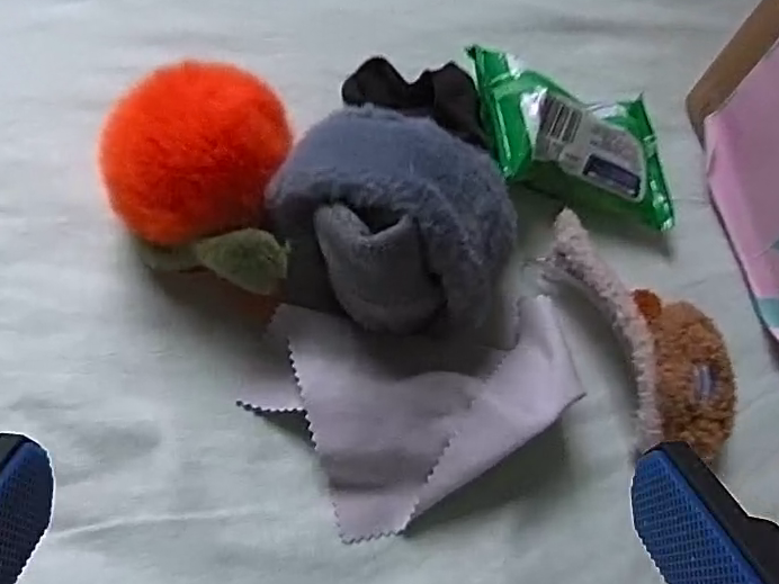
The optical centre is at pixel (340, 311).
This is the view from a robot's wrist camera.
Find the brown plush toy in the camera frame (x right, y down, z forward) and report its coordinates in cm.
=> (13.8, 5.0, 25.0)
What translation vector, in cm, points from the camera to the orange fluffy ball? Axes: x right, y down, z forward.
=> (-5.1, -3.0, 23.1)
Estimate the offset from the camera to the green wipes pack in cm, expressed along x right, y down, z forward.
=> (10.6, -4.6, 29.3)
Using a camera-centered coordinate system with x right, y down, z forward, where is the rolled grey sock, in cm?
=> (1.6, -0.6, 21.6)
